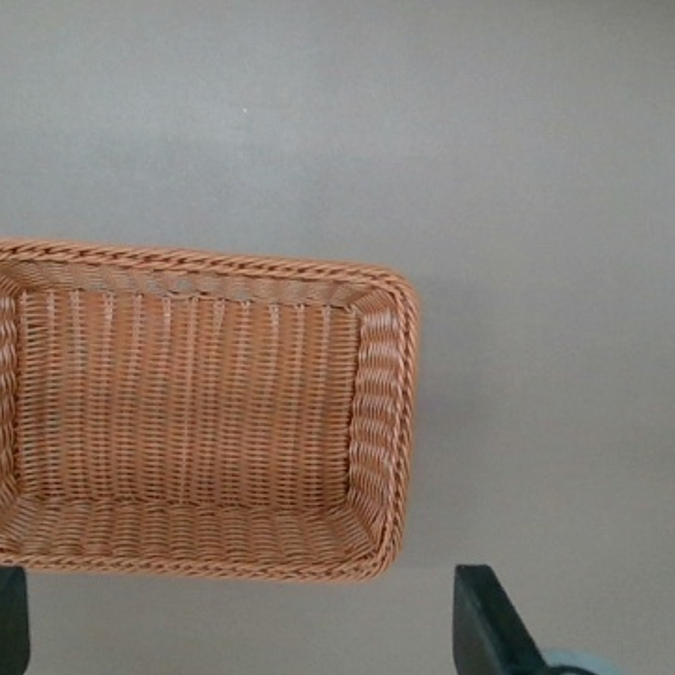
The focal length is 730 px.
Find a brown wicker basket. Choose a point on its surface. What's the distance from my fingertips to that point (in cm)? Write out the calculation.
Where the fingertips would meet: at (242, 581), depth ≈ 16.4 cm
Brown wicker basket: at (159, 410), depth ≈ 59.5 cm
Ahead = object depth − fingertip depth = 59.5 − 16.4 = 43.1 cm
Right of the fingertips ≈ -9.5 cm
Down from the fingertips ≈ 2.2 cm
Straight-line distance = √(ahead² + right² + down²) = √(43.1² + (-9.5)² + 2.2²) = 44.2 cm
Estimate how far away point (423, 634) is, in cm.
63.5
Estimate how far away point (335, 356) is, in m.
0.602
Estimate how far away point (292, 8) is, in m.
0.575
